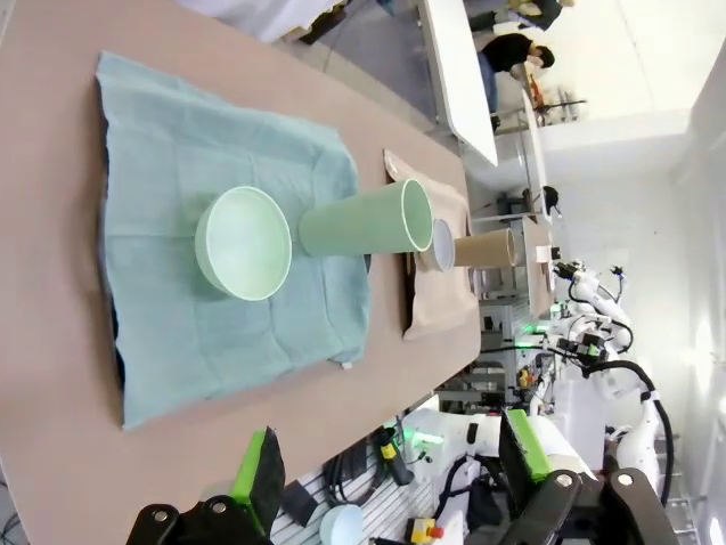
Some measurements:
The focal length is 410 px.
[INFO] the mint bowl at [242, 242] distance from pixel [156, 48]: 258 millimetres.
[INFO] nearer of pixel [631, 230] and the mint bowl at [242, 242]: The mint bowl at [242, 242].
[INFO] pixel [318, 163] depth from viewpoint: 635 millimetres.
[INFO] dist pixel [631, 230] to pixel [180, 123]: 4269 millimetres.
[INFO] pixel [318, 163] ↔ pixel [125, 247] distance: 351 millimetres.
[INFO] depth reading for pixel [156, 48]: 390 millimetres.
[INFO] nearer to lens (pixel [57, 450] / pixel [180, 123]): Pixel [57, 450].
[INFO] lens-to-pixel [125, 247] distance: 360 millimetres.
